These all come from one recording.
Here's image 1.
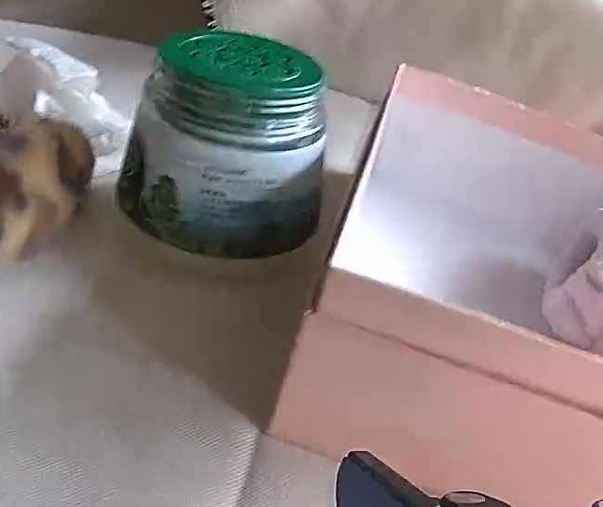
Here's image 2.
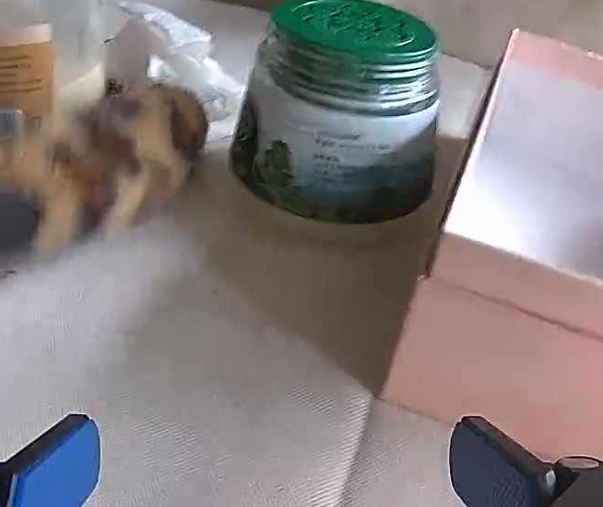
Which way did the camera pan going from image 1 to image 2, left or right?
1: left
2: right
1
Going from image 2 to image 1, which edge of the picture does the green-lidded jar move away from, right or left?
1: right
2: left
1
